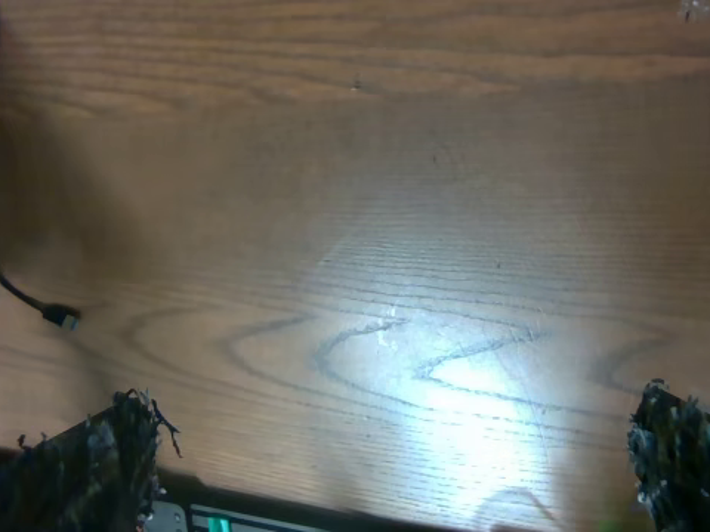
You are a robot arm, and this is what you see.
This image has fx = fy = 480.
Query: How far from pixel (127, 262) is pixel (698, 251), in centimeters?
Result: I get 48.5 centimeters.
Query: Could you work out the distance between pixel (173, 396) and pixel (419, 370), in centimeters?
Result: It's about 26.0 centimeters.
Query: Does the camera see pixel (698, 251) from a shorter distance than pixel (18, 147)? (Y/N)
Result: Y
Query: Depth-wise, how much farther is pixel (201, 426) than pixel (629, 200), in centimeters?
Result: 17.1 centimeters more distance.
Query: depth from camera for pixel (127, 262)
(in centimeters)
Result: Looks like 47.6 centimeters.
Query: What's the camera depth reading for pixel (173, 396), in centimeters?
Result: Depth: 49.9 centimeters.
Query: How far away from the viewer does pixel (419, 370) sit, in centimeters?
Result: 40.6 centimeters or so.
